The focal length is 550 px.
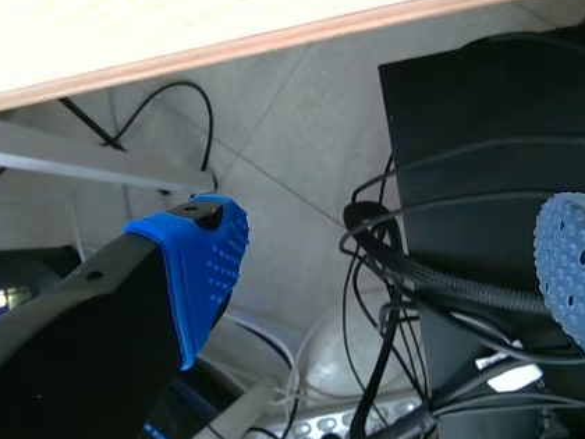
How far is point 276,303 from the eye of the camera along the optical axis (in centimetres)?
93.6

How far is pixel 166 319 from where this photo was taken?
0.354ft

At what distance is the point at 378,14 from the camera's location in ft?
0.53

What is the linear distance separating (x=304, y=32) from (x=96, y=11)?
6.9 centimetres

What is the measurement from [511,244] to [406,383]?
54.5 centimetres

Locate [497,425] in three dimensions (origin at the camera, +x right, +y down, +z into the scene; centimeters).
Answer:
(13.7, 13.8, 36.0)

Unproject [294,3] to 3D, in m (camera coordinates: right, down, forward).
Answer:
(0.001, -0.066, 0.164)

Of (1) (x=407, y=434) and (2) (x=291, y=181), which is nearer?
(1) (x=407, y=434)

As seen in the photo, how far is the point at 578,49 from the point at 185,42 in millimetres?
277

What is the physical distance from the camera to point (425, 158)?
36.8cm

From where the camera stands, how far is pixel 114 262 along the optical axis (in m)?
0.10

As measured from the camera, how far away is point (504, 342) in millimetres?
331

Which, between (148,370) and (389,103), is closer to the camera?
(148,370)

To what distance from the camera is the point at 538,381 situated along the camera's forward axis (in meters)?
0.33

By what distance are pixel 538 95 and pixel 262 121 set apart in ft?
2.07

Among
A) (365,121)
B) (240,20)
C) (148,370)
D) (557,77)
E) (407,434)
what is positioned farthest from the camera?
(365,121)

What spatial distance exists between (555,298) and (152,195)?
0.93 m

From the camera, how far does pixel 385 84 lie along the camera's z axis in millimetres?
378

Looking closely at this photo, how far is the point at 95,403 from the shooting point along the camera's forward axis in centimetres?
8.8

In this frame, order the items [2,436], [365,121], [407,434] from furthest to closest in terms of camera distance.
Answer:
1. [365,121]
2. [407,434]
3. [2,436]

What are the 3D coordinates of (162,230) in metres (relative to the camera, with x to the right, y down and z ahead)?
(-0.025, 0.002, 0.108)

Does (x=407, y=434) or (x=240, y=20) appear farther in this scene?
(x=407, y=434)

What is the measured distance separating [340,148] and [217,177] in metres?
0.22
